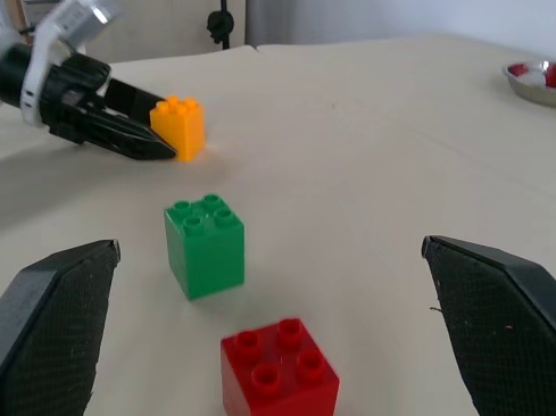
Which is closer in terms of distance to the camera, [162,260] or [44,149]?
[162,260]

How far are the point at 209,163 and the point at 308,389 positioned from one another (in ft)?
0.787

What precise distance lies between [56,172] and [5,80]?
0.250ft

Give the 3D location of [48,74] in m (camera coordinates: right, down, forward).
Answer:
(-0.166, -0.096, 0.317)

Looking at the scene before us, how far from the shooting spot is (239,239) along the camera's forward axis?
0.718 feet

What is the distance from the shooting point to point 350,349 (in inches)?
7.78

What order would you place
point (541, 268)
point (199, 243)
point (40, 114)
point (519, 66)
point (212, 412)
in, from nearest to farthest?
point (541, 268) < point (212, 412) < point (199, 243) < point (40, 114) < point (519, 66)

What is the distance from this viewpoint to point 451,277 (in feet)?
0.303

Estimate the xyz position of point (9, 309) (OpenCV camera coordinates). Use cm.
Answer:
(-4.0, 1.5, 6.3)

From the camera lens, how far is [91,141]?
1.104 feet

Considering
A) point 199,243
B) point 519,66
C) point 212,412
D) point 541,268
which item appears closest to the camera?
point 541,268

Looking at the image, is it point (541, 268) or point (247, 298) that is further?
point (247, 298)

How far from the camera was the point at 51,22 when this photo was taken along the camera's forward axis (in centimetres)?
31.5

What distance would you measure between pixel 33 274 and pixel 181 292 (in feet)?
0.528

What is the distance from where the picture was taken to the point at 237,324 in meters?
0.210

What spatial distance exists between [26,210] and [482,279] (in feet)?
0.929

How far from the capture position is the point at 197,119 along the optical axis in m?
0.350

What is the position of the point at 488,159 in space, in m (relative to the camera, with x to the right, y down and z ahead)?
(0.174, -0.040, 0.382)

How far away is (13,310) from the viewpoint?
0.063m

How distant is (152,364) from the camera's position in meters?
0.187

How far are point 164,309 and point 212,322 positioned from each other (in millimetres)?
25

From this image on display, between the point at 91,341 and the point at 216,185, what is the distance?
0.243m
